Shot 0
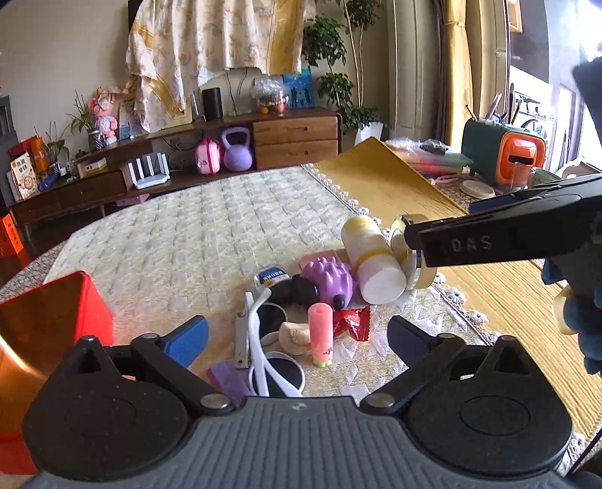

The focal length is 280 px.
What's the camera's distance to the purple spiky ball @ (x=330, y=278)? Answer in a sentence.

I'd estimate 23 centimetres.

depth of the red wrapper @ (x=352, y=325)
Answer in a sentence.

It's roughly 22 centimetres from the lens.

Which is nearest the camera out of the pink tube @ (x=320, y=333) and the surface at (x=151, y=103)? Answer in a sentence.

The pink tube @ (x=320, y=333) is closer to the camera.

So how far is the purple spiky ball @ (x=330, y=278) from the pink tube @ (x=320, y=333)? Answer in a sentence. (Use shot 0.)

My estimate is 6 centimetres.

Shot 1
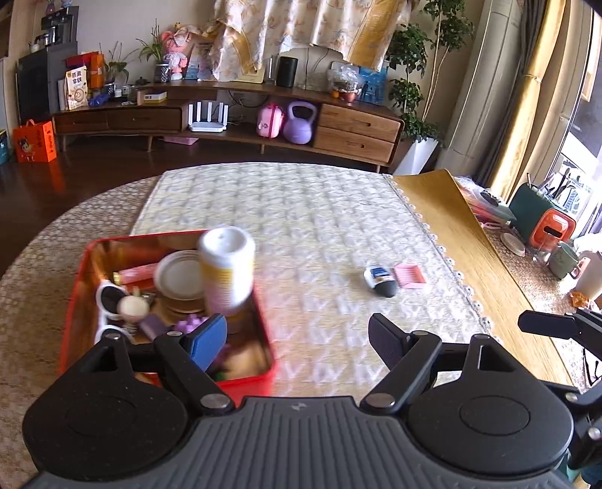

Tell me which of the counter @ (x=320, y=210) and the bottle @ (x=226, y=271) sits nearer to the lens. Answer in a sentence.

That would be the bottle.

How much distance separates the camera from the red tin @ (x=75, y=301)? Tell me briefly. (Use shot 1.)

Maybe 20 centimetres.

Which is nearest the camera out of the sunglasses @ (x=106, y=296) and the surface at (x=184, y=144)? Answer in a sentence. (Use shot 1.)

It's the sunglasses @ (x=106, y=296).

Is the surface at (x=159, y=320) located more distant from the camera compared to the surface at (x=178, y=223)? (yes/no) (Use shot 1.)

No

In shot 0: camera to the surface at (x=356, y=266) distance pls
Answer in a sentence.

The depth is 26 centimetres.

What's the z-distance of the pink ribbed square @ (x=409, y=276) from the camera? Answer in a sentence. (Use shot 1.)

That's 39 centimetres.

